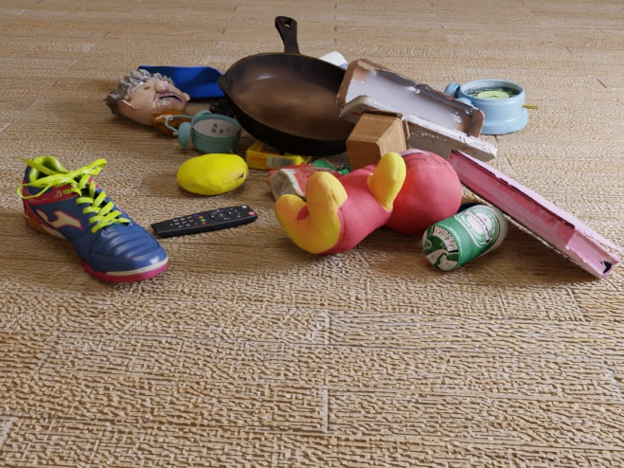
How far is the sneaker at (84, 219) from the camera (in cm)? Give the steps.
Edges: (42, 156), (126, 282)
Real size across the view ≈ 16.5 cm
Size in the image = sqrt((126 - 42)^2 + (282 - 156)^2) = 151 px
Focal length ≈ 870 px
Distance from the camera = focal length * real size / size in the image = 870 * 16.5 / 151 = 95.1 cm
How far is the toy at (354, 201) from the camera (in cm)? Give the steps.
Edges: (279, 224), (459, 180)
Real size across the view ≈ 21.0 cm
Size in the image = sqrt((459 - 279)^2 + (224 - 180)^2) = 185 px
Distance from the camera = focal length * real size / size in the image = 870 * 21.0 / 185 = 98.8 cm
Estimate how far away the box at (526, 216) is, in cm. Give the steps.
Edges: (450, 154), (615, 266)
Real size across the view ≈ 22.8 cm
Size in the image = sqrt((615 - 450)^2 + (266 - 154)^2) = 199 px
Distance from the camera = focal length * real size / size in the image = 870 * 22.8 / 199 = 99.7 cm
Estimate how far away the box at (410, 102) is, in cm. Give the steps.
Edges: (341, 84), (496, 149)
Real size across the view ≈ 23.0 cm
Size in the image = sqrt((496 - 341)^2 + (149 - 84)^2) = 168 px
Distance from the camera = focal length * real size / size in the image = 870 * 23.0 / 168 = 119.1 cm
